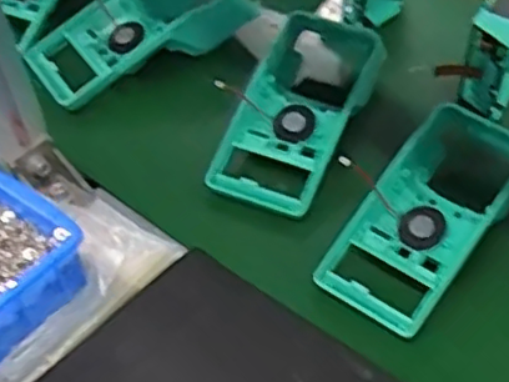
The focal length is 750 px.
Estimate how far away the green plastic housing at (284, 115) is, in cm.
59.9
